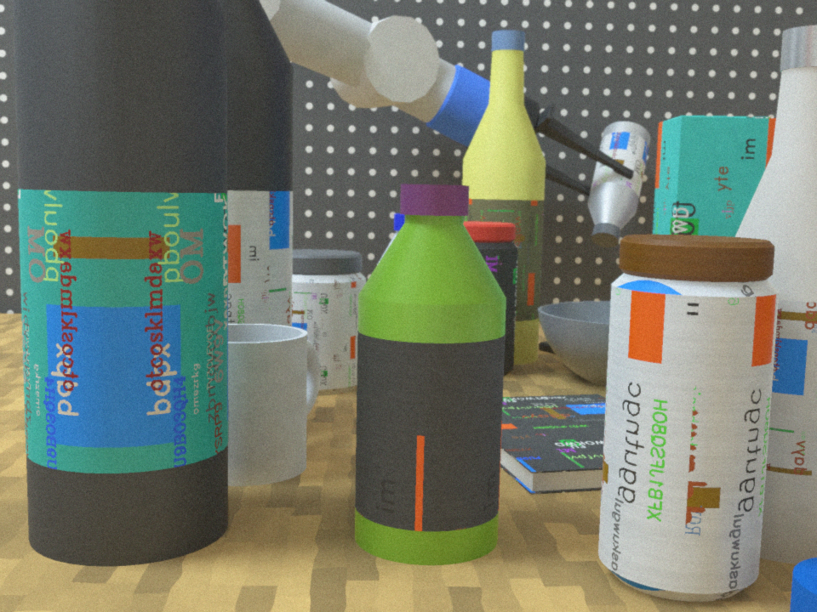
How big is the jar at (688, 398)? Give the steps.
Actual size ≈ 14.2 cm
Edges: (679, 600), (697, 235)
Size in pixels = √((697 - 679)² + (600 - 235)²) = 365 px
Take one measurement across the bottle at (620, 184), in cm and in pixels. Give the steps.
Actual size ≈ 5.2 cm
Edges: (593, 179), (640, 189)
Size in pixels = √((640 - 593)² + (189 - 179)²) = 48 px
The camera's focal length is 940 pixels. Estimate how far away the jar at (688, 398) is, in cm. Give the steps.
Depth = focal length × actual size / size in pixels = 940 × 14.2 / 365 = 36.6 cm
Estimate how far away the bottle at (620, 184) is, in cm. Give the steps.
Depth = focal length × actual size / size in pixels = 940 × 5.2 / 48 = 101.8 cm
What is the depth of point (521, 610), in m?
0.359
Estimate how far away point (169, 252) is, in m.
0.385
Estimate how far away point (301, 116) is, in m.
1.115
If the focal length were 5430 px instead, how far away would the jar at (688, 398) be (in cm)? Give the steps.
Depth = focal length × actual size / size in pixels = 5430 × 14.2 / 365 = 211.2 cm
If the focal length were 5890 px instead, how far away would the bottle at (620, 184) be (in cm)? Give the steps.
Depth = focal length × actual size / size in pixels = 5890 × 5.2 / 48 = 638.1 cm
